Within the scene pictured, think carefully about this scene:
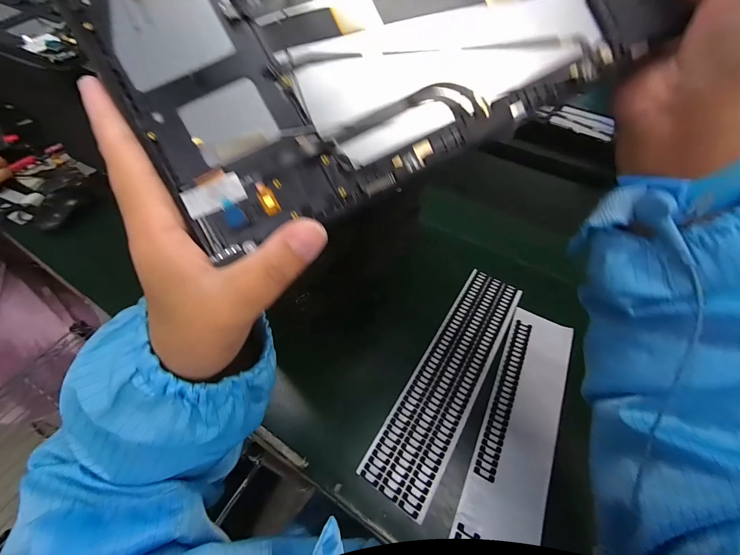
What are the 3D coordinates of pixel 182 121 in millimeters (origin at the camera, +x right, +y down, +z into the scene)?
(-74, -62, 125)

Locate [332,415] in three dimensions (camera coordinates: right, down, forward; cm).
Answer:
(-3.9, 14.4, 32.8)

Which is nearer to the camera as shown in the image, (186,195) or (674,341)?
(186,195)

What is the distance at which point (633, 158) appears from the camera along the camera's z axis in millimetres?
167

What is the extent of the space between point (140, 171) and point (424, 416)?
317 millimetres

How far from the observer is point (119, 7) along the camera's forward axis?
0.123 metres

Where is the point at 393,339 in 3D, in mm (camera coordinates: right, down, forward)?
(29, 77, 390)

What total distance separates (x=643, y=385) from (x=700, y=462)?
3.9 centimetres

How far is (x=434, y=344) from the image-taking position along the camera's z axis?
0.387 meters

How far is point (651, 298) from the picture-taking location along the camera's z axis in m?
0.165

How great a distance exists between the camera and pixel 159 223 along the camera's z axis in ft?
0.395

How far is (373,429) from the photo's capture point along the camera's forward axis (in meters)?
0.324

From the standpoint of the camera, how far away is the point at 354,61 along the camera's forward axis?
0.433 feet

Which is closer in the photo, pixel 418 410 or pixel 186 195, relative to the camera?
pixel 186 195

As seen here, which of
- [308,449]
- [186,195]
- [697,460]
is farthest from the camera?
[308,449]

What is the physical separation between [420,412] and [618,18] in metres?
0.329

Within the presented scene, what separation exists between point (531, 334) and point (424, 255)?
0.169 m

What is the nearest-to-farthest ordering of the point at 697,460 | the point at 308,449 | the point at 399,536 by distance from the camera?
the point at 697,460 → the point at 399,536 → the point at 308,449

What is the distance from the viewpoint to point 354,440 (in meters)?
0.317

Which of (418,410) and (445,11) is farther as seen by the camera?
(418,410)

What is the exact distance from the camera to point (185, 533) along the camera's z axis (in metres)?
0.174

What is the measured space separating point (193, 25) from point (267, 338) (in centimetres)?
14.4

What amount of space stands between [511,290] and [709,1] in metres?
0.342
